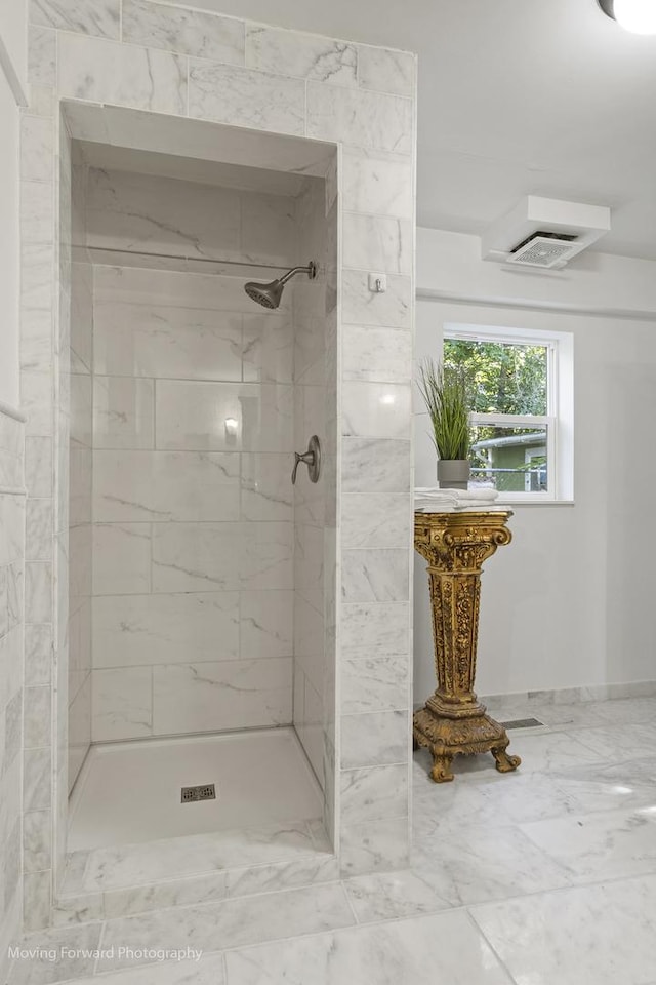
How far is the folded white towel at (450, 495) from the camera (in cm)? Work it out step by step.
Edges: (413, 495), (498, 496)
Physical size ~ 32.6 cm
Apparent size = sqrt((498 - 413)**2 + (496 - 495)**2) = 85 px
Focal length ~ 590 px
Depth = focal length * physical size / apparent size = 590 * 32.6 / 85 = 226.3 cm
